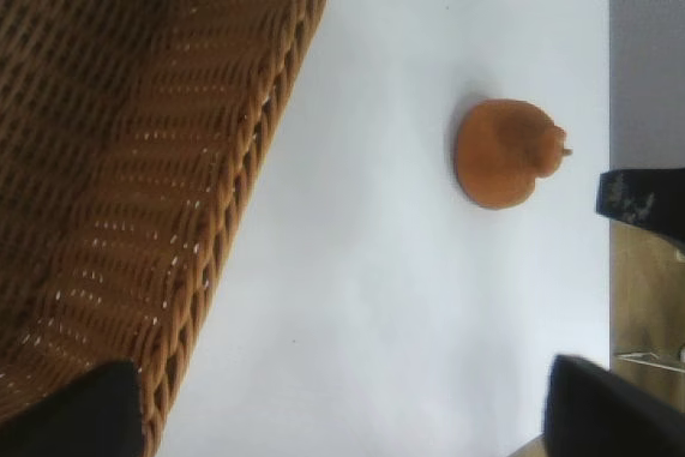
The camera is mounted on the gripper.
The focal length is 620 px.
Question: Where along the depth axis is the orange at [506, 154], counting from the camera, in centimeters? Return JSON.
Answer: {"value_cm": 47.4}

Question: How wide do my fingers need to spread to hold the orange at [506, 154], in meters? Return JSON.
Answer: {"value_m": 0.084}

